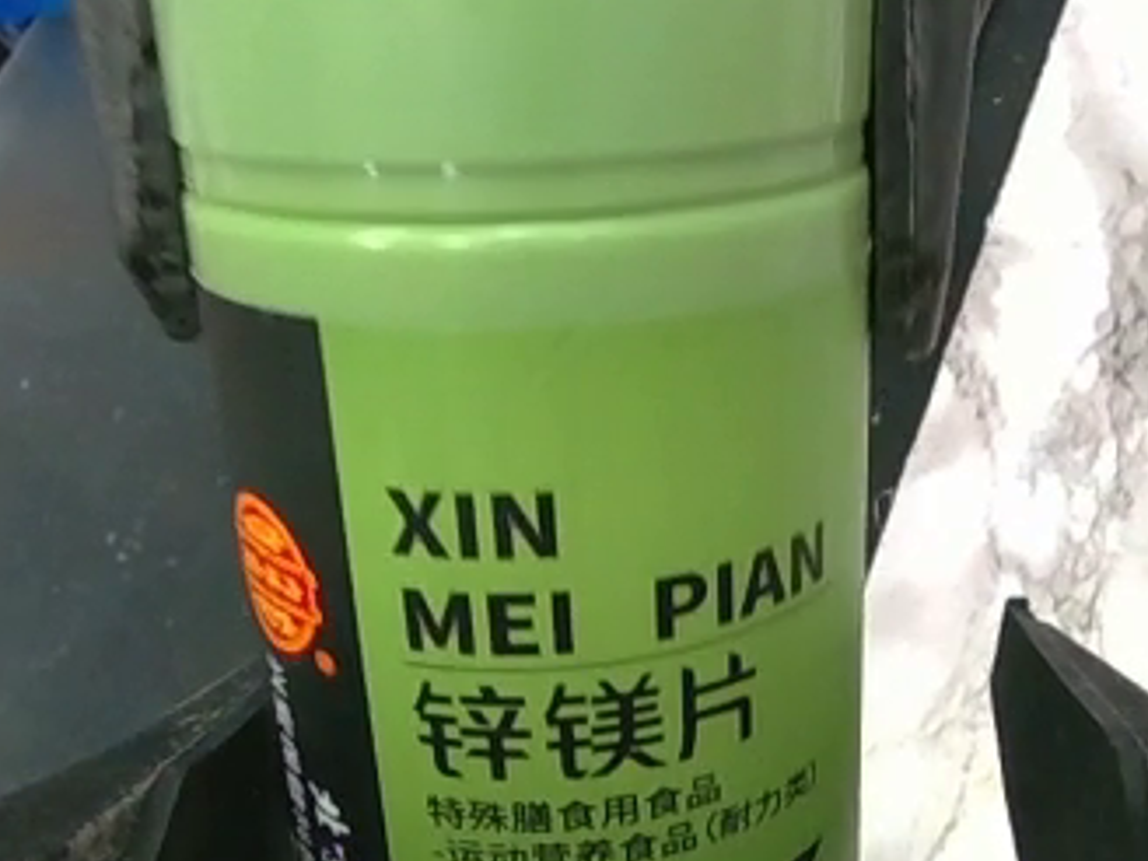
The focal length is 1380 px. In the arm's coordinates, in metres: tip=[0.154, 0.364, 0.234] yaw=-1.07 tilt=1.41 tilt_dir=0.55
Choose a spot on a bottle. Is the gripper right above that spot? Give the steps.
Bottle: at (523, 131)
Spot straight below the gripper: (674, 661)
Gap right in the picture ≈ 0.021 m, ignoring height (the point only appears left of the landing spot because of the viewpoint)
Gap up in the picture ≈ -0.003 m
Picture right, in the arm's axes = (cos(yaw), sin(yaw)) = (cos(-1.07), sin(-1.07)) = (0.480, -0.877)
Picture up, in the arm's axes = (-sin(yaw), cos(yaw)) = (0.877, 0.480)
Move = gap right · picture right + gap up · picture up = 0.021 · (0.480, -0.877) + (-0.003) · (0.877, 0.480) = (0.007, -0.020) m
New position = tip + move = (0.154, 0.364) + (0.007, -0.020) = (0.161, 0.344) m
Length of the move = √(0.007² + (-0.020)²) = 0.021 m
Lined up (within 0.02 m)? 0.021 ≥ 0.02, so no
